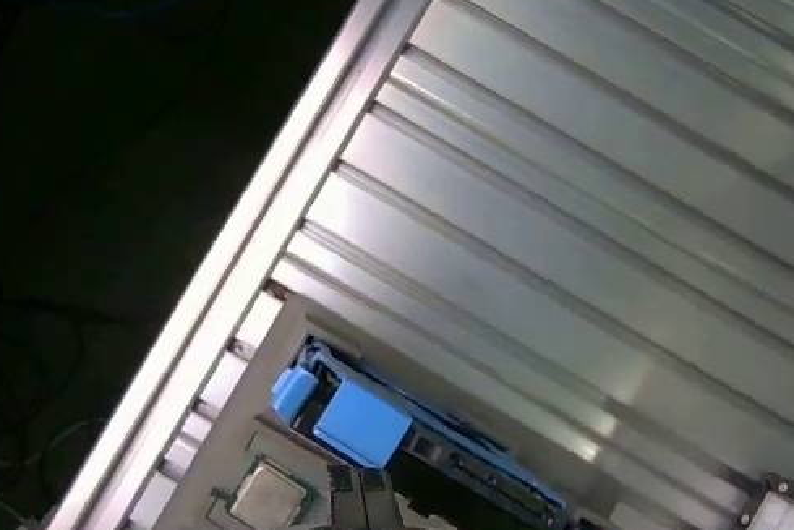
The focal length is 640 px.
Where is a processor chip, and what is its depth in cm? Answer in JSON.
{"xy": [269, 498], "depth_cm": 34.3}
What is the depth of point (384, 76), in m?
0.374
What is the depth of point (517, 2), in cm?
37.5
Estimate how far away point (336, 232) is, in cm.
36.9
